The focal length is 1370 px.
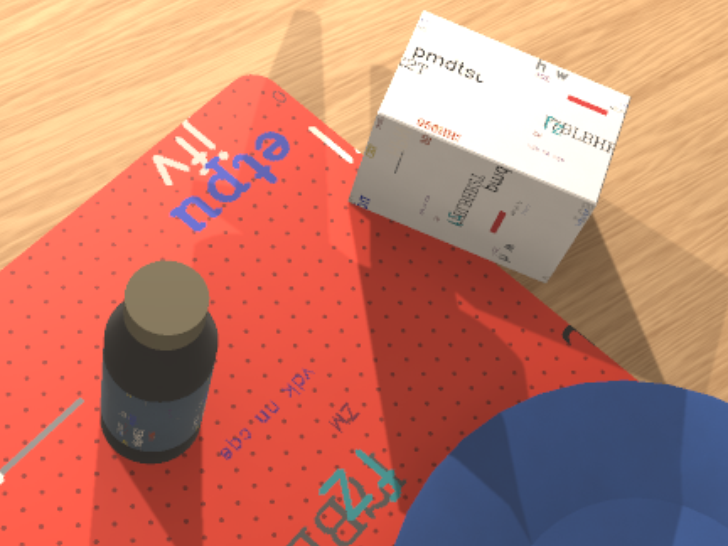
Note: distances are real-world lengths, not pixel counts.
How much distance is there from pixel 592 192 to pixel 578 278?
0.259 ft

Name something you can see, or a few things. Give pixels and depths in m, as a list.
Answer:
- bottle [157, 363]: 0.506 m
- box [489, 149]: 0.599 m

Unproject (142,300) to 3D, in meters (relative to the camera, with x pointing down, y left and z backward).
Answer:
(0.010, 0.079, -0.493)

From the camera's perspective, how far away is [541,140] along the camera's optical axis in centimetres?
60.7

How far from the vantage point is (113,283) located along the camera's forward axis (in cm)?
62.1

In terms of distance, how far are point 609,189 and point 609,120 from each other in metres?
0.083

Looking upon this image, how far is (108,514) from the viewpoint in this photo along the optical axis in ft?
1.876

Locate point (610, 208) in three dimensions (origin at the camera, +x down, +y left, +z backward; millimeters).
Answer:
(-33, -125, -691)

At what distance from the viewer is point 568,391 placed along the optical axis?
62.0 cm

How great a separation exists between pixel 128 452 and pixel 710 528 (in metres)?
0.259

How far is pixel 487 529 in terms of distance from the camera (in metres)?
0.588

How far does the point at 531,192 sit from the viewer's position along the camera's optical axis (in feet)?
1.987

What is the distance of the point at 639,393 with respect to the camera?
627mm

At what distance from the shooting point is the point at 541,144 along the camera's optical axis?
0.606 metres
